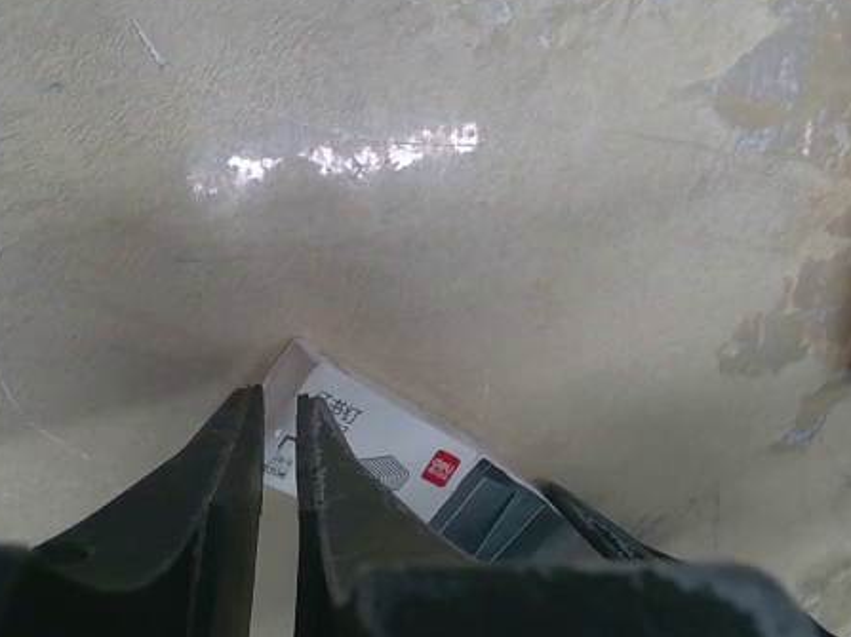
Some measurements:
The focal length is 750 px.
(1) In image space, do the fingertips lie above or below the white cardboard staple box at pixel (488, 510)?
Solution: above
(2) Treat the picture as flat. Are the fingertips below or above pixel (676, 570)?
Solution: above
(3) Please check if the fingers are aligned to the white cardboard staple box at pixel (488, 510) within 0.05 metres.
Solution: no
